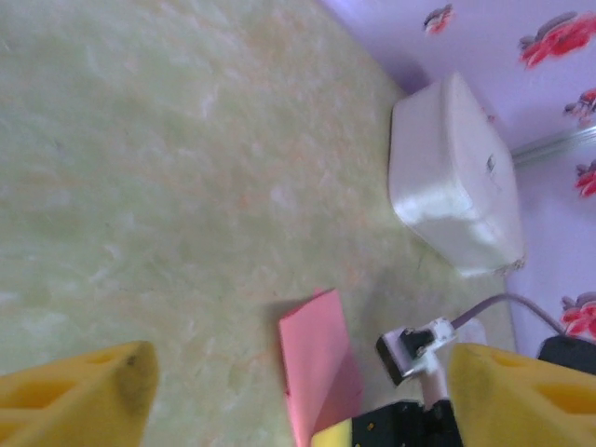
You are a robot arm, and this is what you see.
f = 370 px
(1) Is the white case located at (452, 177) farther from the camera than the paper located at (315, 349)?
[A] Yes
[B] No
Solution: [A]
